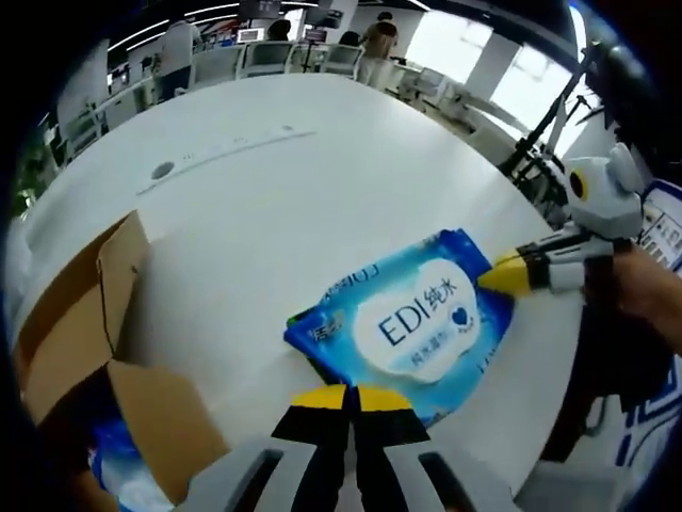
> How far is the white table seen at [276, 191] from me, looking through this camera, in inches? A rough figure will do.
Close to 9 in.
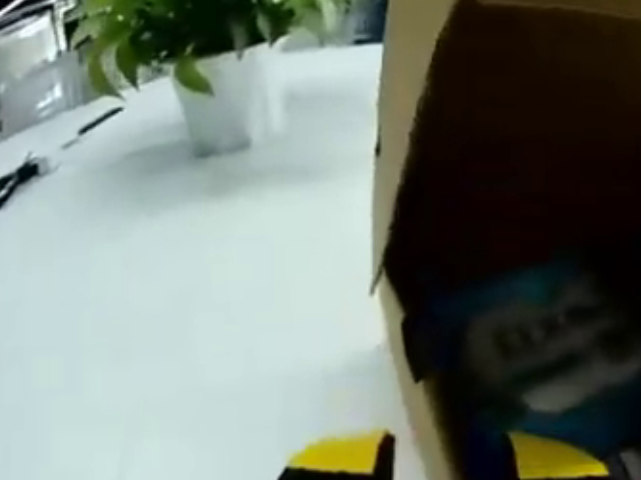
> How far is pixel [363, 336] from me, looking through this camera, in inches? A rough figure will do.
Close to 10 in.
